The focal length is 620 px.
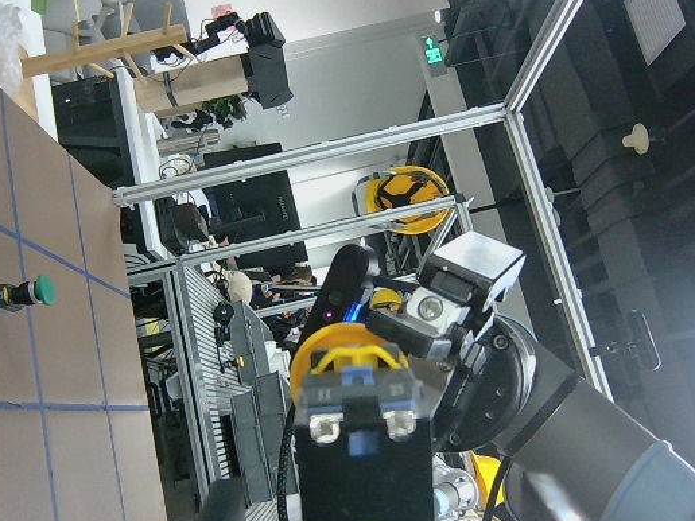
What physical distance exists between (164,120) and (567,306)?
1796 millimetres

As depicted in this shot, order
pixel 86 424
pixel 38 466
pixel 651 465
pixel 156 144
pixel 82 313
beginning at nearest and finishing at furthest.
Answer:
pixel 651 465
pixel 38 466
pixel 86 424
pixel 82 313
pixel 156 144

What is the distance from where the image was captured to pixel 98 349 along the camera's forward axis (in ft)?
3.546

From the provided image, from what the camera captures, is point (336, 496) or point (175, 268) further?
point (175, 268)

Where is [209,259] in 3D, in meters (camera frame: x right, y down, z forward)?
(-0.435, -0.004, 1.961)

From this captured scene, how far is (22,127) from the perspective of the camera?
97.2cm

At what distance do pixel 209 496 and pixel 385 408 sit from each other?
4.5cm

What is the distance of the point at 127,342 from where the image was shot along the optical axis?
123.9 cm

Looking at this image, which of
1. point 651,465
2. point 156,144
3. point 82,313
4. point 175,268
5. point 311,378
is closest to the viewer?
point 311,378

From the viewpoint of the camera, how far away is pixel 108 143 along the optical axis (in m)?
2.101

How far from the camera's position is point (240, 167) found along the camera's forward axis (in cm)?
136.3

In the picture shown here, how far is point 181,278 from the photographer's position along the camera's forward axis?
6.374ft

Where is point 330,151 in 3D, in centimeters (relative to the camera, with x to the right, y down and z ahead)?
(-3.7, -23.8, 137.3)

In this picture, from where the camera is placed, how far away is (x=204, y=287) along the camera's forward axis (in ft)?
7.265

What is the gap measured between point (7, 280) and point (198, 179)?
1.990ft

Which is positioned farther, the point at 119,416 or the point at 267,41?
the point at 267,41

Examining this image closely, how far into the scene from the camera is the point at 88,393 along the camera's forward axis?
0.988 m

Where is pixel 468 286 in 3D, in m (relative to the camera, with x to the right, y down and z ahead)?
(0.045, 0.010, 0.236)

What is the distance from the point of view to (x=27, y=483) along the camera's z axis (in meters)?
0.739

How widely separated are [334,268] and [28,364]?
0.630 meters

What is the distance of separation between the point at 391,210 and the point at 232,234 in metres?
0.760

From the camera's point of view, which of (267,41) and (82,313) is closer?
(82,313)

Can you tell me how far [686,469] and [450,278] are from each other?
0.264 metres
